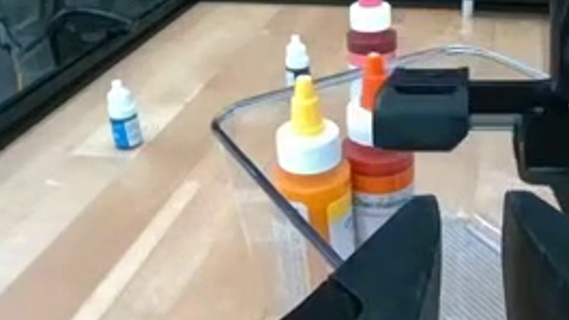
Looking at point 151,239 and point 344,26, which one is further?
point 344,26

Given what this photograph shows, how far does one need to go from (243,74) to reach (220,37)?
0.334 ft

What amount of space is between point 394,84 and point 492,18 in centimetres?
49.8

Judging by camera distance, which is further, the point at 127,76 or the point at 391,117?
the point at 127,76

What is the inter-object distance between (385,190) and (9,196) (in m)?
0.262

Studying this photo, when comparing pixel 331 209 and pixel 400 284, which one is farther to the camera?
pixel 331 209

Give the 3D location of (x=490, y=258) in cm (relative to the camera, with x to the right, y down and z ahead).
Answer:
(11.1, 5.3, 36.5)

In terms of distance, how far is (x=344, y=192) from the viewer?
0.312 metres

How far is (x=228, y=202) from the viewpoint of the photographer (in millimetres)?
442

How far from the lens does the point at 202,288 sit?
374 mm

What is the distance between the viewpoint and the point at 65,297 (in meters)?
0.380

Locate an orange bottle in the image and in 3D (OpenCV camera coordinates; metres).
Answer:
[383, 175], at (0.046, 0.007, 0.319)

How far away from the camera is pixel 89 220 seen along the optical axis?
43.9 centimetres

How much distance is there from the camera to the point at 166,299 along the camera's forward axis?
1.216 ft

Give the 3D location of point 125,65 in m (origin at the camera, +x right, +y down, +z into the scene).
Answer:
(-0.139, -0.086, 0.655)

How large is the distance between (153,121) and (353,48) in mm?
170

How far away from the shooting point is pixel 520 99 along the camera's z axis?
0.750 ft

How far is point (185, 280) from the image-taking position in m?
0.381

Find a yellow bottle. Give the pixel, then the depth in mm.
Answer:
(310, 151), 302 mm
